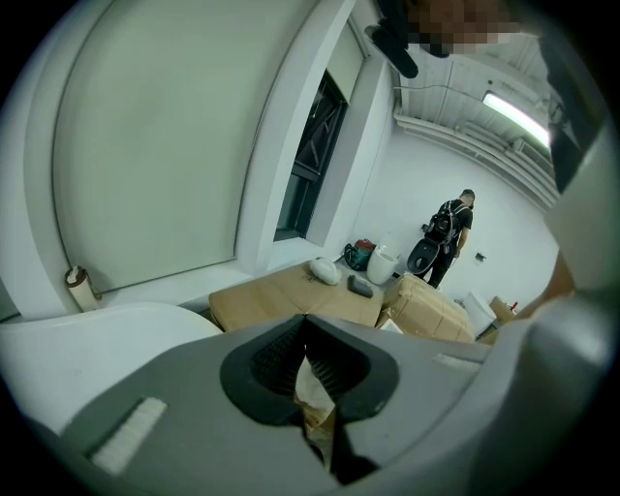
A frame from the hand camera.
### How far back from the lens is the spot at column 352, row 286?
About 745 mm.

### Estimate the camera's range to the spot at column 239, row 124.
About 500 mm.

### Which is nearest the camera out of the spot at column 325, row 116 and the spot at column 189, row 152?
The spot at column 189, row 152.

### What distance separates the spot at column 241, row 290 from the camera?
About 504 mm.

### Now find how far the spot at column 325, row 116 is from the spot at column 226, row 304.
About 1664 mm.

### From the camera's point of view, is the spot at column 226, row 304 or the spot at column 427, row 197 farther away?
The spot at column 427, row 197.

